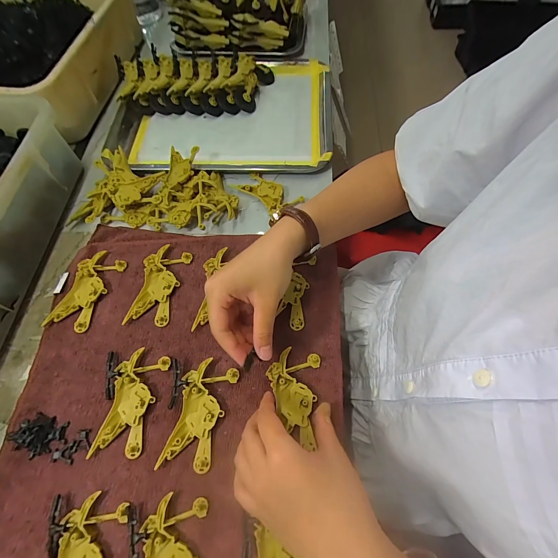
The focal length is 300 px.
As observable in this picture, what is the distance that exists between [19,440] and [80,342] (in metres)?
0.103

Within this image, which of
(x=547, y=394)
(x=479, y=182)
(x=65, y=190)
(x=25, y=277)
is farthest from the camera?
(x=65, y=190)

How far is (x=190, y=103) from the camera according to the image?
1.558 ft

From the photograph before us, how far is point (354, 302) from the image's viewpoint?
1.295 ft

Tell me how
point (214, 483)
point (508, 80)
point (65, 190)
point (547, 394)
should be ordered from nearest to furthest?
point (547, 394) → point (508, 80) → point (214, 483) → point (65, 190)

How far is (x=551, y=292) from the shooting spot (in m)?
0.164

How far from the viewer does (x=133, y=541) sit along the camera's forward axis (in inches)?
9.86

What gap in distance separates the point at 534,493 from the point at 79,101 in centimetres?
63.8

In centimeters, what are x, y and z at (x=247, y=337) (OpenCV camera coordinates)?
(-3.1, 5.8, 29.3)

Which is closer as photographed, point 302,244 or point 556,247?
point 556,247

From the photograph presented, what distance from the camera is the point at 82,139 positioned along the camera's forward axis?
18.63 inches

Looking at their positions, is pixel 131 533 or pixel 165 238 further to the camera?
pixel 165 238

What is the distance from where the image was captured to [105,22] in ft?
1.508

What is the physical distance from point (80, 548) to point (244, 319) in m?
0.238

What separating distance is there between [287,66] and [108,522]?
2.202 ft

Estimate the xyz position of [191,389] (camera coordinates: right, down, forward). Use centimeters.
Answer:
(-9.0, 11.4, 30.4)

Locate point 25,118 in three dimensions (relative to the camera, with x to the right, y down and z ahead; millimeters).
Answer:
(-327, -208, 381)

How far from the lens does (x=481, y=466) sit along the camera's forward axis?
0.178m

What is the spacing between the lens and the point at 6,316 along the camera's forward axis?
34.3cm

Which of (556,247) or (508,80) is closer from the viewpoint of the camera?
(556,247)

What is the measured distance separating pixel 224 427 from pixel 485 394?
0.224 metres

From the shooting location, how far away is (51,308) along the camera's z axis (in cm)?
35.2

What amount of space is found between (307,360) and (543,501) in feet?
0.647
